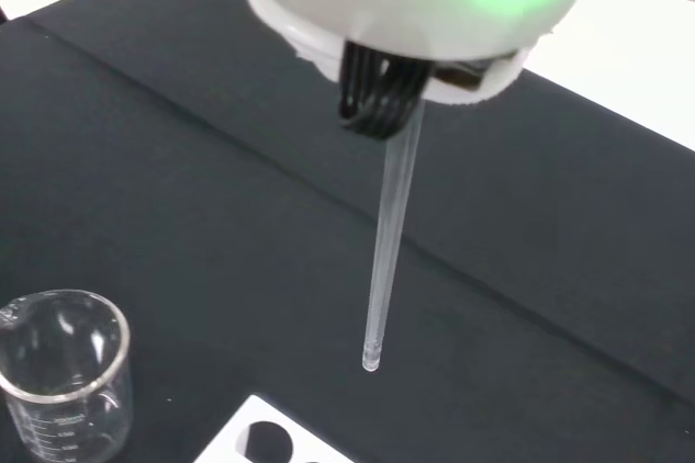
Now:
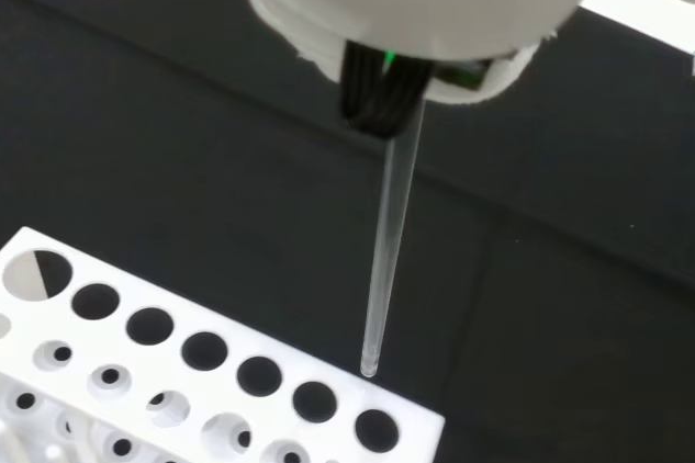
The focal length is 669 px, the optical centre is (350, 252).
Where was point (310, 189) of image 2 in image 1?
[481, 351]
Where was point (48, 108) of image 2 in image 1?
[249, 248]
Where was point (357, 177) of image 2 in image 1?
[527, 343]
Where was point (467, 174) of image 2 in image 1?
[638, 351]
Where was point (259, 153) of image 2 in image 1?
[434, 308]
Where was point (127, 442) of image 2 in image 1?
out of view
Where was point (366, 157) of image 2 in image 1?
[536, 322]
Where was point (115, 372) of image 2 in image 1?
out of view
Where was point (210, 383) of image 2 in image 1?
out of view
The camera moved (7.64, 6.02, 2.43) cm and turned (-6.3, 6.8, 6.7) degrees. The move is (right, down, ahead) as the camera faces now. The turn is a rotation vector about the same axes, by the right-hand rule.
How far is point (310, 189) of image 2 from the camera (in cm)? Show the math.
Match in image 1: (481, 351)
Lens distortion: small
With the camera's turn undone = (481, 351) rotated by (6.3, -6.8, -6.7) degrees = (405, 265)
Disparity in x = 405 - 310 = 95 px
Pixels from centre = 405 - 350 = 55 px
Depth = (focal length × move right - pixels from centre × move ahead) / disparity = (669 × 7.64 - 55 × 2.43) / 95 = (5111.16 - 133.65) / 95 = 4977.51 / 95 = 52.4 cm
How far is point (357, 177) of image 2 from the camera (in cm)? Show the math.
Match in image 1: (527, 343)
Lens distortion: small
With the camera's turn undone = (527, 343) rotated by (6.3, -6.8, -6.7) degrees = (448, 252)
Disparity in x = 448 - 357 = 91 px
Pixels from centre = 448 - 350 = 98 px
Depth = (focal length × move right - pixels from centre × move ahead) / disparity = (669 × 7.64 - 98 × 2.43) / 91 = (5111.16 - 238.14) / 91 = 4873.02 / 91 = 53.5 cm
